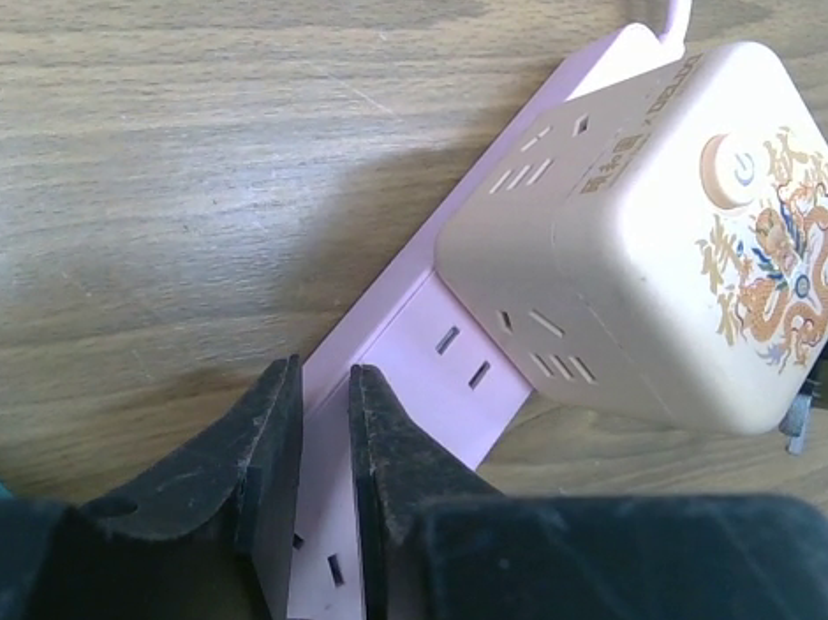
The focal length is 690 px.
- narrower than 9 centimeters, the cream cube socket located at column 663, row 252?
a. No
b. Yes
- b.
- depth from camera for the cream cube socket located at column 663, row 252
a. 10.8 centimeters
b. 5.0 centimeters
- a.
